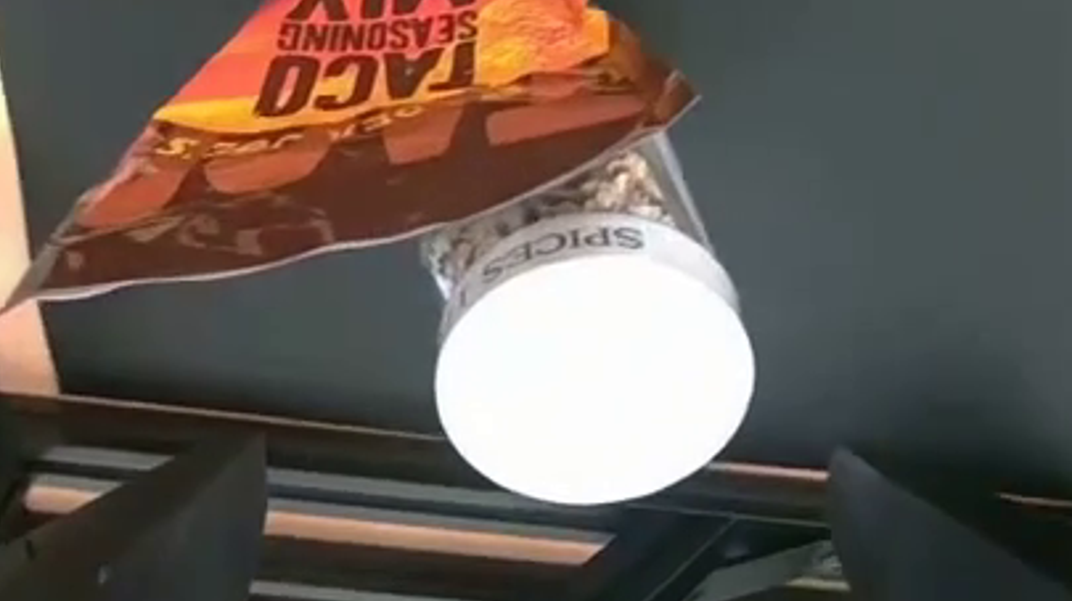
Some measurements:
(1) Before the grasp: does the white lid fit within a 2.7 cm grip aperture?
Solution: No
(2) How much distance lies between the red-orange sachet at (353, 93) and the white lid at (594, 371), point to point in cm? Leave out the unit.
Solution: 5.8
